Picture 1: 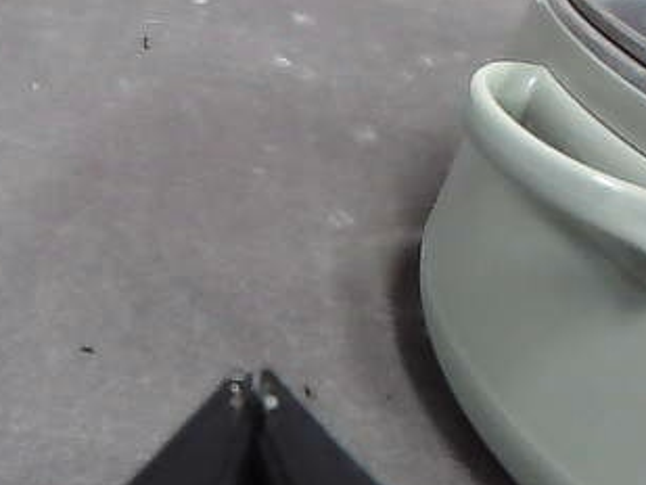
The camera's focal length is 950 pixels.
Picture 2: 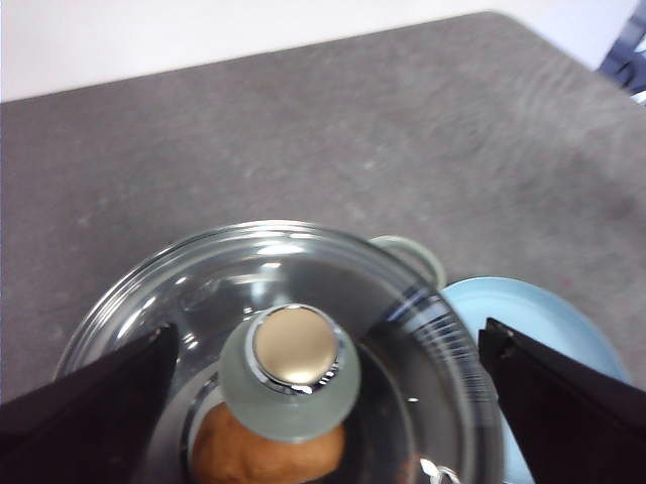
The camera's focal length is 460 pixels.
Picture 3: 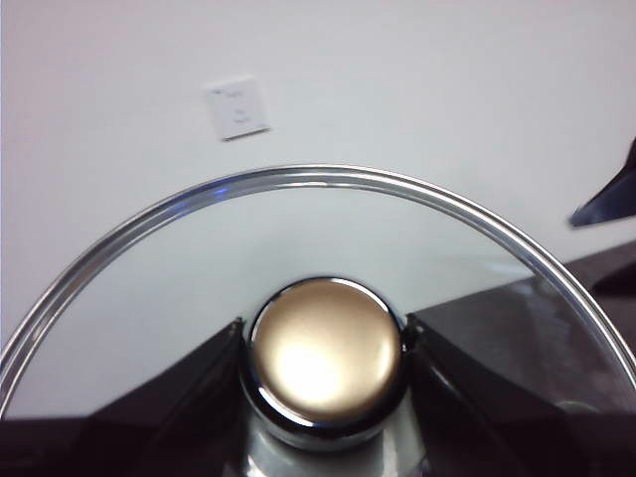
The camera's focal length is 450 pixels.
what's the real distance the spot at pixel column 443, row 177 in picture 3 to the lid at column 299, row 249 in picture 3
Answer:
35.4 cm
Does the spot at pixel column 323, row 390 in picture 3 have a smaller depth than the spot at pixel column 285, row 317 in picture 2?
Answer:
Yes
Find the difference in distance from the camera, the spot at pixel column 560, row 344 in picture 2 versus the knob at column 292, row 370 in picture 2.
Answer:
25.4 cm
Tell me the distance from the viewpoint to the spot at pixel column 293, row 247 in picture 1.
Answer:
37.4 cm
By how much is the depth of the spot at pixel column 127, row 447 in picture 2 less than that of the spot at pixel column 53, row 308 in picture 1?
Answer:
20.4 cm
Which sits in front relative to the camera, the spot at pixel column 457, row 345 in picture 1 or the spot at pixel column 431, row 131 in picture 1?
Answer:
The spot at pixel column 457, row 345 in picture 1
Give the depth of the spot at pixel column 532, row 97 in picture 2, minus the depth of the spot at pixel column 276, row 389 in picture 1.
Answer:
65.6 cm
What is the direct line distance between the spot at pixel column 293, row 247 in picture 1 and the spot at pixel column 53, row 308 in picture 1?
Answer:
10.3 cm
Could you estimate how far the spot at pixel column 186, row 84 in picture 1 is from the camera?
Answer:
46.5 cm
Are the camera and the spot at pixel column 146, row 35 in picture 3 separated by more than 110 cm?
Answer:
No
